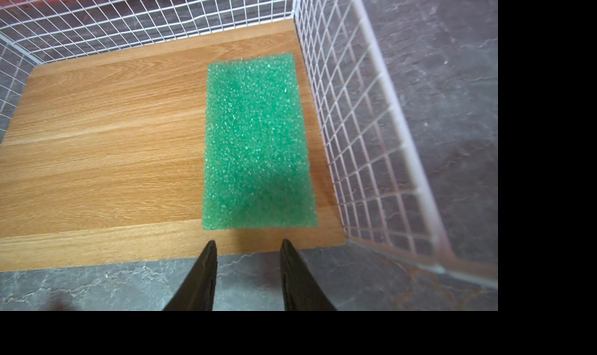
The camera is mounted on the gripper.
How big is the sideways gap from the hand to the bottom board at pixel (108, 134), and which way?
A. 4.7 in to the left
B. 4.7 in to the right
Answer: A
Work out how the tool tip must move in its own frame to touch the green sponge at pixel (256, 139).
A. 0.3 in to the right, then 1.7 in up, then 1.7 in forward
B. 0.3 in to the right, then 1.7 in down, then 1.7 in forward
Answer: A
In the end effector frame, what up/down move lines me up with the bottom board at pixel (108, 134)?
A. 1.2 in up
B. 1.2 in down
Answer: A
